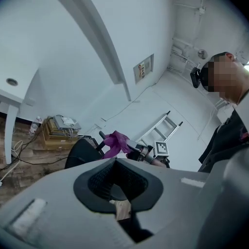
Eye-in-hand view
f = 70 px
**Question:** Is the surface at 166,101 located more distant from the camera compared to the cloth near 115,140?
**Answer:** yes

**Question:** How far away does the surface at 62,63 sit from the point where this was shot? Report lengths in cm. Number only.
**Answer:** 42.4

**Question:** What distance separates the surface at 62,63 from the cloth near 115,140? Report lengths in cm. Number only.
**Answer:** 86.4

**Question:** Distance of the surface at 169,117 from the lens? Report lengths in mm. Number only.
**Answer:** 1614

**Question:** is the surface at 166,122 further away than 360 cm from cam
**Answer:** no

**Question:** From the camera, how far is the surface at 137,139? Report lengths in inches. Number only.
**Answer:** 63.3

